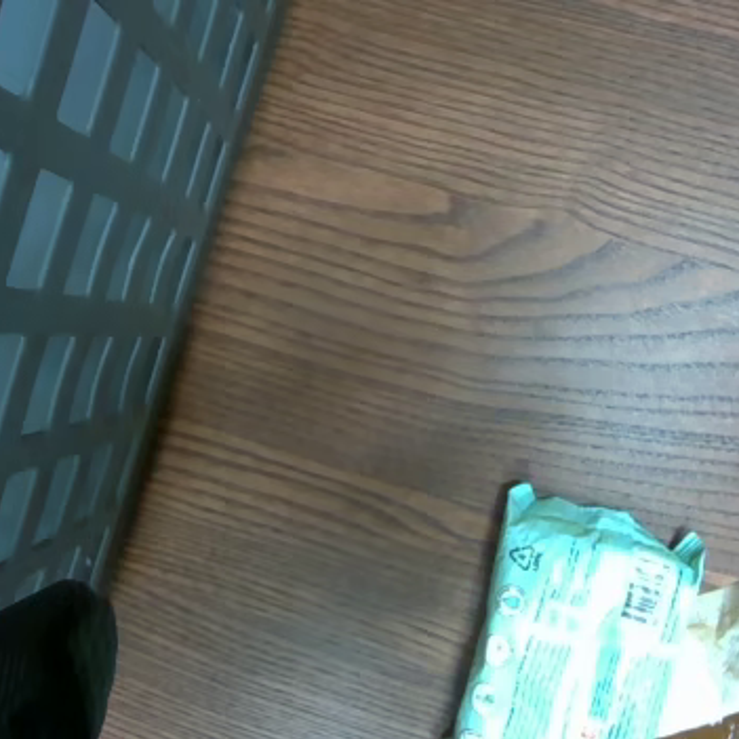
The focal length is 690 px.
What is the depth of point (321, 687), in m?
0.290
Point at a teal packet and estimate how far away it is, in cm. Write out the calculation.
Location: (592, 590)
Opposite edges: (486, 619), (670, 665)
Apparent span = √((670 - 486)² + (665 - 619)²) = 190 px
Actual span ≈ 7.1 cm
Distance from the camera = focal length · actual span / apparent span = 690 · 7.1 / 190 = 25.8 cm
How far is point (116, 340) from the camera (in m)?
0.217
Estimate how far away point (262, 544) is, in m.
0.290
